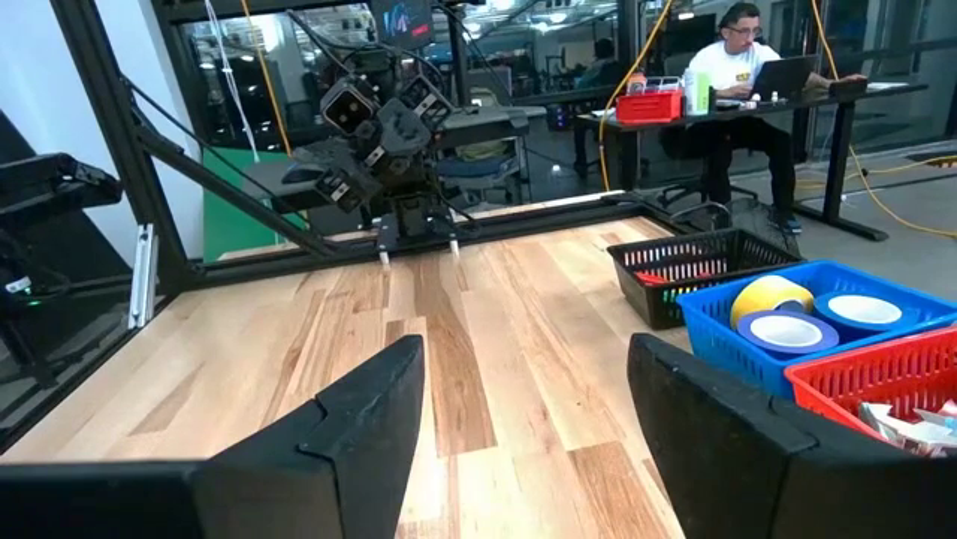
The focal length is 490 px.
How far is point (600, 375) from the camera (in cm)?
40.5
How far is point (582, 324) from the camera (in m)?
0.485
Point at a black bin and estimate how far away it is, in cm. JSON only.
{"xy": [706, 259], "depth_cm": 53.2}
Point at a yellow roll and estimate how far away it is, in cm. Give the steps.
Location: (772, 294)
Edges: (733, 306), (806, 290)
Apparent size = √((806 - 733)² + (306 - 290)²) = 75 px
Actual size ≈ 5.6 cm
Distance from the camera = focal length · actual size / apparent size = 490 · 5.6 / 75 = 36.6 cm
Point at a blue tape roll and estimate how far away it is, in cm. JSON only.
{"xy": [788, 334], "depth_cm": 33.5}
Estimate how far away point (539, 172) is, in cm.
358.4
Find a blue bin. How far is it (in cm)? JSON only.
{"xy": [719, 345], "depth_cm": 35.5}
